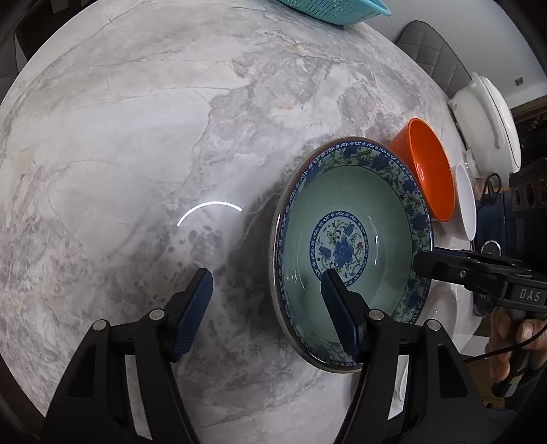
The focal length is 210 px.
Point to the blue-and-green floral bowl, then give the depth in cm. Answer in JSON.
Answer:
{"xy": [348, 252], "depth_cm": 15.4}

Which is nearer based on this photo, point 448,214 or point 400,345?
point 400,345

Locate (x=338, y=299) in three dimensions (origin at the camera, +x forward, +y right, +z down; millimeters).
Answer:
(90, 33, 37)

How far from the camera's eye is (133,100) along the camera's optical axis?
0.117 metres

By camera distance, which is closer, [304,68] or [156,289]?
[156,289]

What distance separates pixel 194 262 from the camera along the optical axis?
12.2 centimetres

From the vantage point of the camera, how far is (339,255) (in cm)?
15.1

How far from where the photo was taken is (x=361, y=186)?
143 mm

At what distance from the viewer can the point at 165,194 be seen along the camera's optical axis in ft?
0.397

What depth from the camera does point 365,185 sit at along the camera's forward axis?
5.62 inches

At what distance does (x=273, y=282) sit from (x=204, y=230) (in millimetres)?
62

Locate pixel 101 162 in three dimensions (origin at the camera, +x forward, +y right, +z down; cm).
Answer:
(10.7, -11.6, -4.1)

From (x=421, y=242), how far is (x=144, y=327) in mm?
191

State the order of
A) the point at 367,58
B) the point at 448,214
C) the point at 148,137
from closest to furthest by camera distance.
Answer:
the point at 148,137, the point at 448,214, the point at 367,58

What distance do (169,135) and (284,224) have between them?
103mm

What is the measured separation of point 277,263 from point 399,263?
128 mm

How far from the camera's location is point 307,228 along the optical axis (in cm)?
14.0

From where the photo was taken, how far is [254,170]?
0.142 metres
